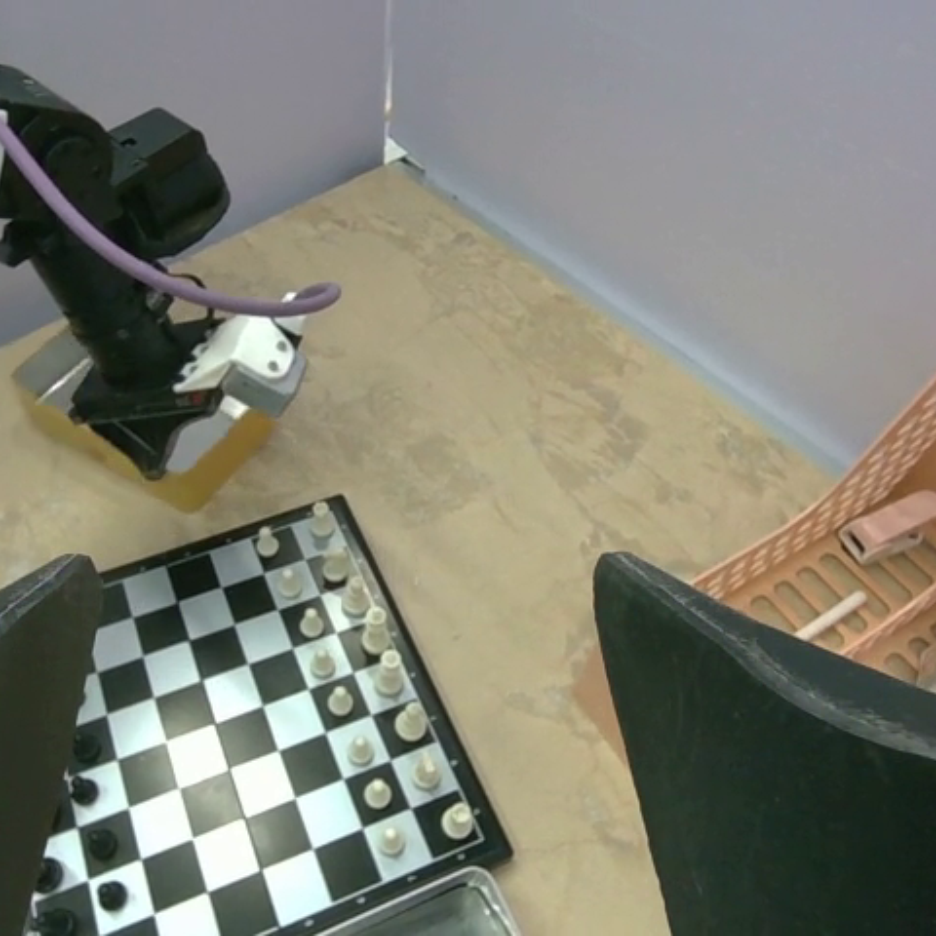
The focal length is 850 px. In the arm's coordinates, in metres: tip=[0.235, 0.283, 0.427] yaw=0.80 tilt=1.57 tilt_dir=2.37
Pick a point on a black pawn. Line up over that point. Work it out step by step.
Black pawn: at (110, 896)
Where the gripper would land: below the picture
Gap right in the picture ~ -0.142 m
Gap up in the picture ~ 0.033 m
Picture right, in the arm's axes = (cos(yaw), sin(yaw)) = (cos(0.80), sin(0.80)) = (0.697, 0.717)
Picture up, in the arm's axes = (-sin(yaw), cos(yaw)) = (-0.717, 0.697)
Move = gap right * picture right + gap up * picture up = -0.142 * (0.697, 0.717) + 0.033 * (-0.717, 0.697) = (-0.123, -0.079) m
New position = tip + move = (0.235, 0.283) + (-0.123, -0.079) = (0.112, 0.204) m
Distance to move = sqrt((-0.123)**2 + (-0.079)**2) = 0.146 m
Lined up to begin with (within 0.02 m)? 0.146 >= 0.02, so no
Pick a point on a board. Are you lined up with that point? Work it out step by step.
Board: at (236, 818)
Where the gripper would land: below the picture
Gap right in the picture ~ -0.075 m
Gap up in the picture ~ 0.078 m
Picture right, in the arm's axes = (cos(yaw), sin(yaw)) = (cos(0.80), sin(0.80)) = (0.697, 0.717)
Picture up, in the arm's axes = (-sin(yaw), cos(yaw)) = (-0.717, 0.697)
Move = gap right * picture right + gap up * picture up = -0.075 * (0.697, 0.717) + 0.078 * (-0.717, 0.697) = (-0.108, 0.001) m
New position = tip + move = (0.235, 0.283) + (-0.108, 0.001) = (0.127, 0.284) m
Distance to move = sqrt((-0.108)**2 + 0.001**2) = 0.108 m
Lined up (within 0.02 m)? 0.108 >= 0.02, so no
